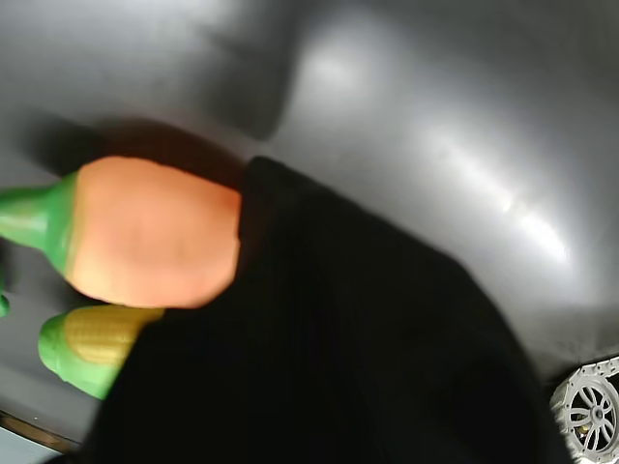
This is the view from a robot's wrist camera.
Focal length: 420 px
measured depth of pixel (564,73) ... 4.5 inches.
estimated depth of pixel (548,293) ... 8.2 inches.
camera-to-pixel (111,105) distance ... 4.7 inches.
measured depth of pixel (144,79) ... 4.5 inches.
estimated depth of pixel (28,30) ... 3.7 inches.
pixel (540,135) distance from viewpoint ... 5.2 inches.
